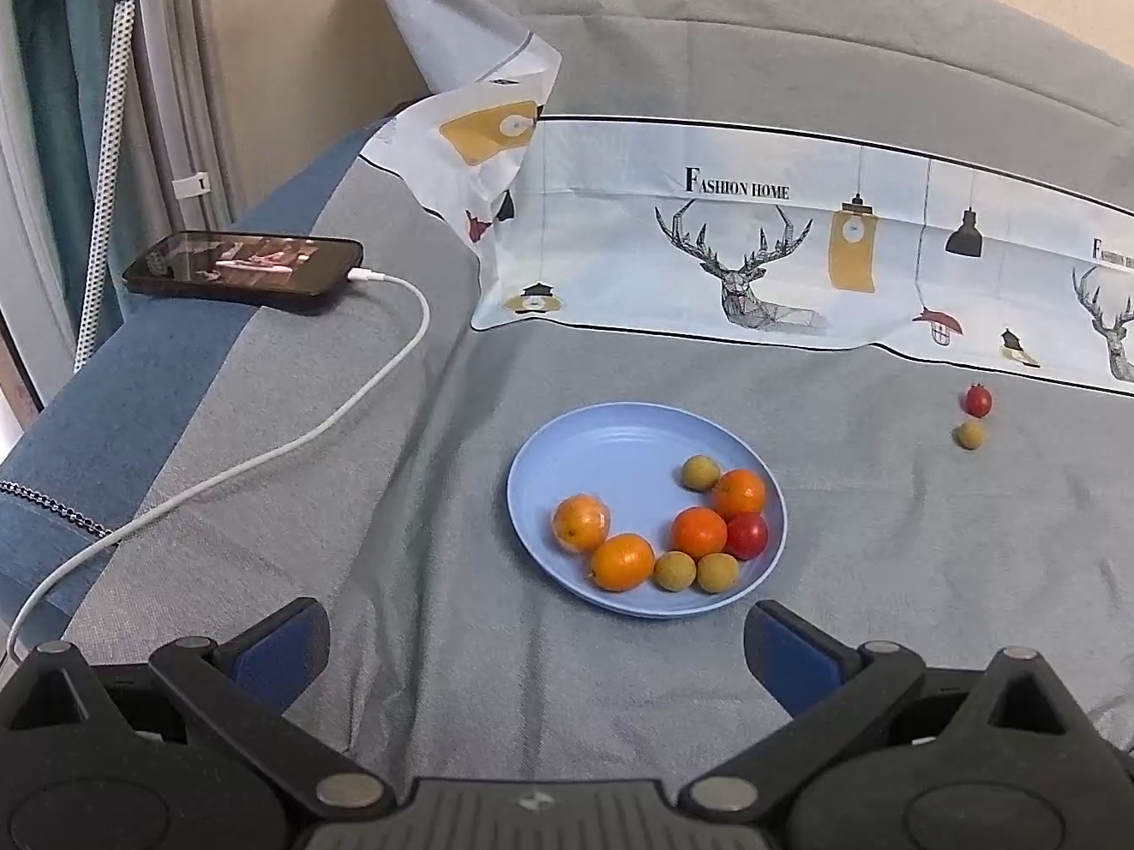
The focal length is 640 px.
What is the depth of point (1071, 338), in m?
0.648
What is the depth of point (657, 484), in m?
0.464
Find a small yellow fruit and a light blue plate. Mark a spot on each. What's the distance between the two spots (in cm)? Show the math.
Small yellow fruit: at (698, 473), depth ≈ 46.1 cm
Light blue plate: at (622, 454), depth ≈ 48.5 cm
Gap in the image plane ≈ 5.5 cm
Depth gap = 48.5 − 46.1 = 2.4 cm
Straight-line distance = √(gap in the image plane² + depth gap²) = √(5.5² + 2.4²) = 6.0 cm
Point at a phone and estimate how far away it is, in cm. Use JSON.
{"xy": [289, 272], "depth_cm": 36.0}
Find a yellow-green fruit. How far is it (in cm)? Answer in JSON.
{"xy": [675, 570], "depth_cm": 39.4}
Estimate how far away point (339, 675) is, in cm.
30.2
